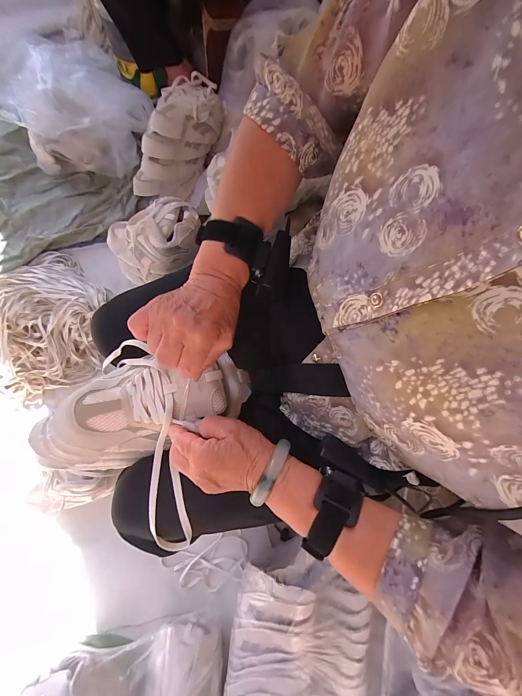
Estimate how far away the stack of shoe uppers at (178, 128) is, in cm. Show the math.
Edge pixels: (203, 76), (145, 197)
Real size ≈ 34.7 cm
Size in pixels = √((203 - 145)² + (197 - 76)²) = 134 px
Focal length ≈ 290 px
Depth = focal length × real size / size in pixels = 290 × 34.7 / 134 = 75.1 cm
